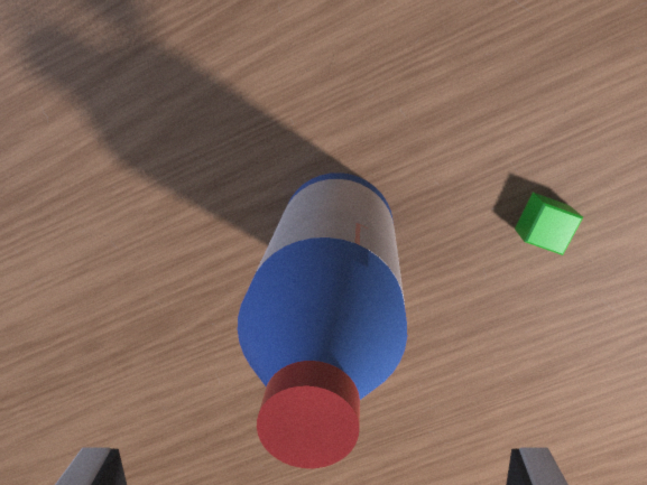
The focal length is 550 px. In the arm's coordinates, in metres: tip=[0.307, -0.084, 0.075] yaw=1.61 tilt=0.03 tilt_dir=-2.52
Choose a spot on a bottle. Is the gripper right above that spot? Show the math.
Bottle: pixel (324, 318)
Where the gripper would land: (322, 424)
Offset right in the picture ≈ -0.001 m
Offset up in the picture ≈ 0.017 m
Picture right, in the arm's axes = (cos(yaw), sin(yaw)) = (cos(1.61), sin(1.61)) = (-0.039, 0.999)
Picture up, in the arm's axes = (-sin(yaw), cos(yaw)) = (-0.999, -0.039)
Move = offset right × picture right + offset up × picture up = -0.001 × (-0.039, 0.999) + 0.017 × (-0.999, -0.039) = (-0.017, -0.002) m
Goal = tip + move = (0.307, -0.084) + (-0.017, -0.002) = (0.290, -0.086) m
Distance to move = √((-0.017)² + (-0.002)²) = 0.017 m
Lined up (within 0.02 m)? 0.017 < 0.02, so yes
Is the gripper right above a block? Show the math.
Block: pixel (547, 223)
Where the gripper would land: (322, 424)
Offset right in the picture ≈ 0.111 m
Offset up in the picture ≈ 0.009 m
Picture right, in the arm's axes = (cos(yaw), sin(yaw)) = (cos(1.61), sin(1.61)) = (-0.039, 0.999)
Picture up, in the arm's axes = (-sin(yaw), cos(yaw)) = (-0.999, -0.039)
Move = offset right × picture right + offset up × picture up = 0.111 × (-0.039, 0.999) + 0.009 × (-0.999, -0.039) = (-0.013, 0.111) m
Goal = tip + move = (0.307, -0.084) + (-0.013, 0.111) = (0.294, 0.027) m
Distance to move = √((-0.013)² + 0.111²) = 0.112 m
Lined up (within 0.02 m)? 0.112 ≥ 0.02, so no
